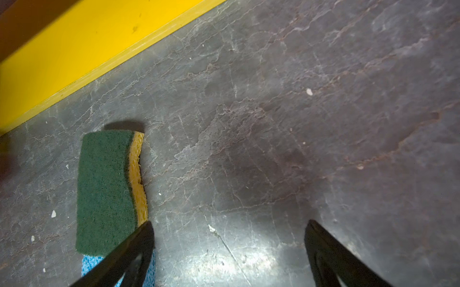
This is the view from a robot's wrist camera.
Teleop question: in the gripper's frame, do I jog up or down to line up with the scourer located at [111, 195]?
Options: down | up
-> down
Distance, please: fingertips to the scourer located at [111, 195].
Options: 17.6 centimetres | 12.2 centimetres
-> 12.2 centimetres
